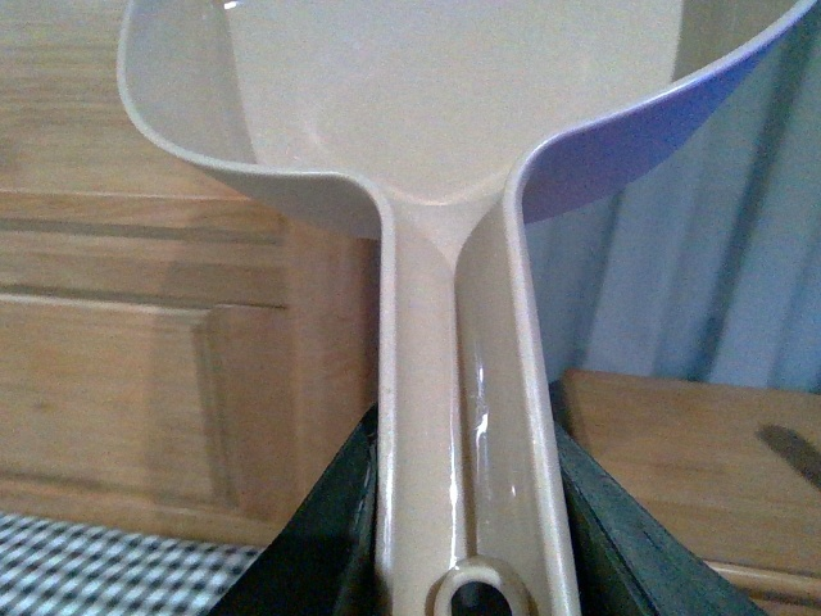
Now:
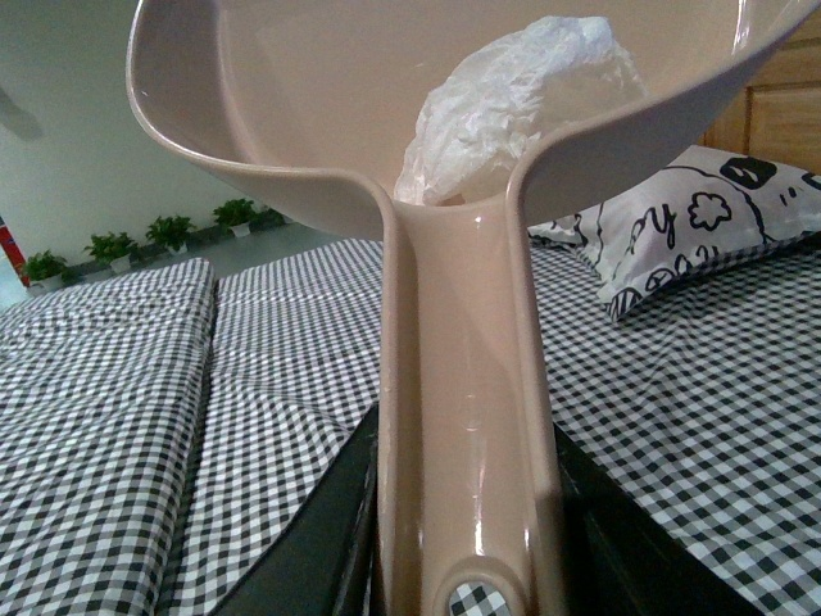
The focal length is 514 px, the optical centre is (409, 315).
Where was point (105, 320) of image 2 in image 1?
out of view
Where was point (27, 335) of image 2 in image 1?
out of view
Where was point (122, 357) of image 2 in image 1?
out of view
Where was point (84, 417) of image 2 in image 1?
out of view
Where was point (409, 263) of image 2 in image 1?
moved
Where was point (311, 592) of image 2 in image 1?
on the gripper
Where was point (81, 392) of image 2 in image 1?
out of view
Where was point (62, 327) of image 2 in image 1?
out of view
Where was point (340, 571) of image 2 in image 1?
on the gripper
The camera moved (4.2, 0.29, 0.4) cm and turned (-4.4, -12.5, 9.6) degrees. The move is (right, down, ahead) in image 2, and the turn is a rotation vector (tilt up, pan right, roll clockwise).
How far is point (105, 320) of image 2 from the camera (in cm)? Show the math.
Same point in image 1: out of view, so can't triangulate
Depth ≈ 111.2 cm
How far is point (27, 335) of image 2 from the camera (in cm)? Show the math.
Same point in image 1: out of view, so can't triangulate
Depth ≈ 113.3 cm
